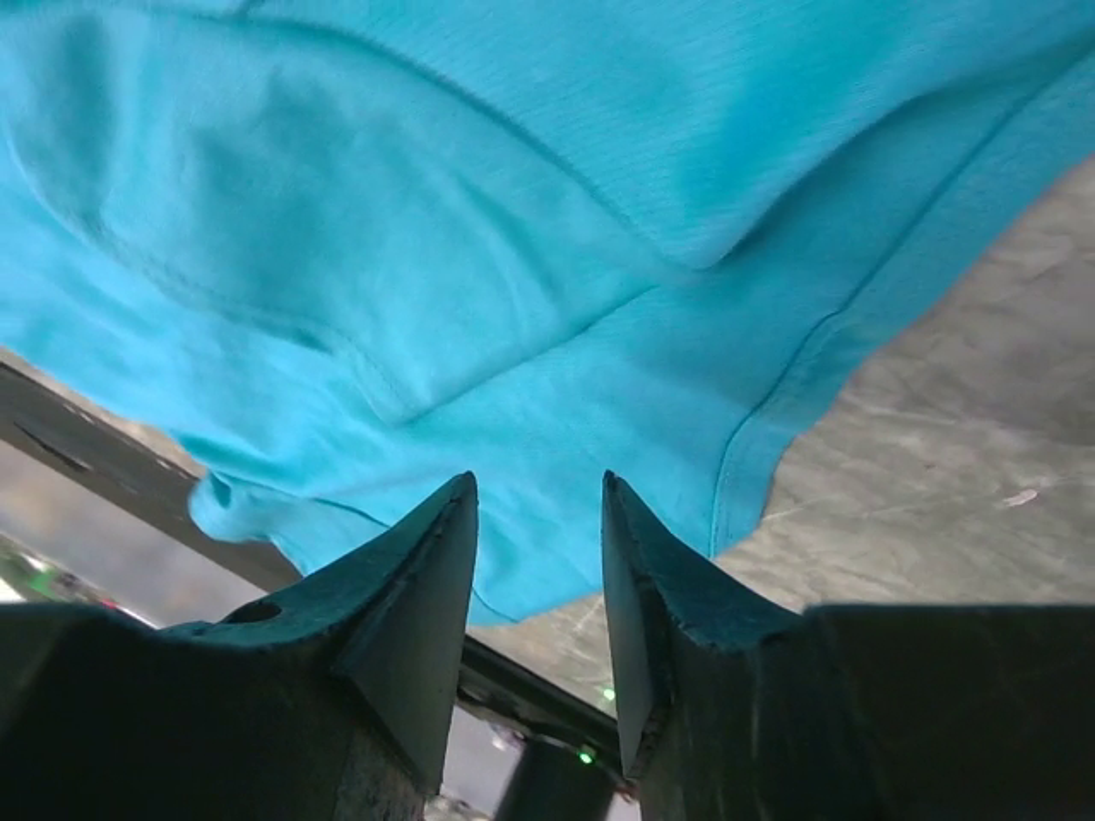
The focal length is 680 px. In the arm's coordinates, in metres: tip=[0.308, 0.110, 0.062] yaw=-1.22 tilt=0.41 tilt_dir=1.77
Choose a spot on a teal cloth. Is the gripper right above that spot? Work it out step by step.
Teal cloth: at (378, 248)
Spot straight below the gripper: (611, 359)
Error right in the picture ≈ -0.068 m
Error up in the picture ≈ 0.017 m
Picture right, in the arm's axes = (cos(yaw), sin(yaw)) = (cos(-1.22), sin(-1.22)) = (0.344, -0.939)
Picture up, in the arm's axes = (-sin(yaw), cos(yaw)) = (0.939, 0.344)
Move = error right × picture right + error up × picture up = -0.068 × (0.344, -0.939) + 0.017 × (0.939, 0.344) = (-0.007, 0.070) m
Target = tip + move = (0.308, 0.110) + (-0.007, 0.070) = (0.301, 0.180) m
Length of the move = √((-0.007)² + 0.070²) = 0.070 m
Lined up (within 0.02 m)? 0.070 ≥ 0.02, so no
